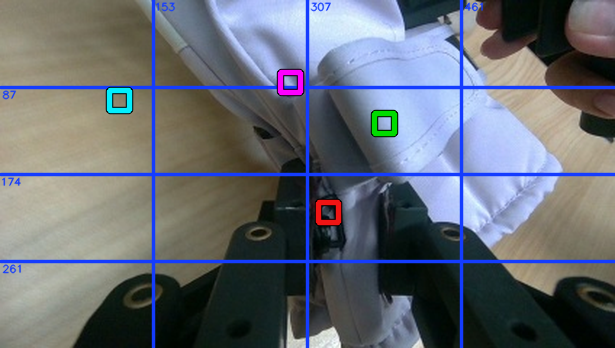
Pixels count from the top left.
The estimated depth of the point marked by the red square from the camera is 8.8 cm.
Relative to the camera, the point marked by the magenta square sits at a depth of 9.3 cm.
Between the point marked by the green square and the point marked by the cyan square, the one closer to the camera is the point marked by the green square.
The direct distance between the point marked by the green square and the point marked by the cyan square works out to 15.0 cm.
